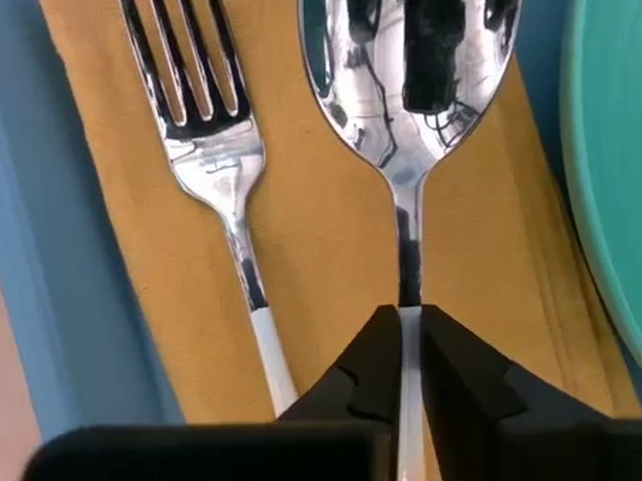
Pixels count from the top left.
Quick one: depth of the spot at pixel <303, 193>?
0.13m
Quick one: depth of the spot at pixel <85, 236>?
0.12m
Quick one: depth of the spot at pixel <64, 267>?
0.12m
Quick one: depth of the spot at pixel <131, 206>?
0.13m
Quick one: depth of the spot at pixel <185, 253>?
0.13m
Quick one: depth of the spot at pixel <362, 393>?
0.07m
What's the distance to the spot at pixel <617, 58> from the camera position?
0.13m
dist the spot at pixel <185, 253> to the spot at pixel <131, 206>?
0.02m
